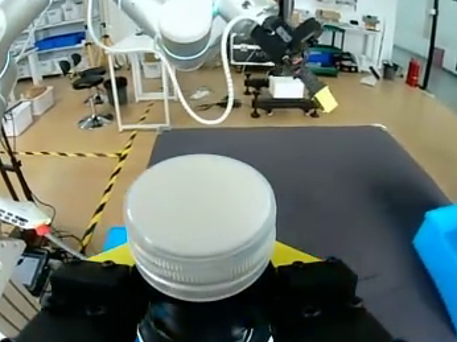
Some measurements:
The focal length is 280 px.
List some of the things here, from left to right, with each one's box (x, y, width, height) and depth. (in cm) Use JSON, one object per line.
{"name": "white storage bin", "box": [3, 102, 30, 35], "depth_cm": 228.9}
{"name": "white storage bin", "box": [25, 86, 30, 30], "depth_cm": 278.3}
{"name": "blue plastic bin", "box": [34, 32, 51, 19], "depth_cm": 361.1}
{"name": "black stool", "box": [58, 59, 53, 70], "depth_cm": 244.3}
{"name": "white storage bin", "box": [62, 1, 20, 20], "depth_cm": 346.5}
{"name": "white box", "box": [269, 75, 36, 24], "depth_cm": 257.8}
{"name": "red fire extinguisher", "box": [405, 58, 16, 29], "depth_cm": 359.5}

